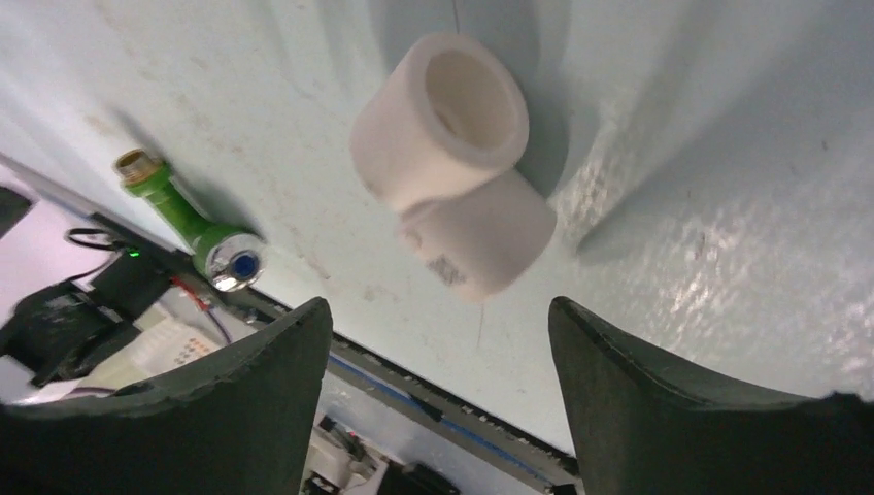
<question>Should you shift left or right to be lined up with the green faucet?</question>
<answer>Left.</answer>
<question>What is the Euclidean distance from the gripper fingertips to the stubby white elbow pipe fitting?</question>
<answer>Around 6.9 cm.</answer>
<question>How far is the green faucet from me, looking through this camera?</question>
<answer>Around 28.8 cm.</answer>
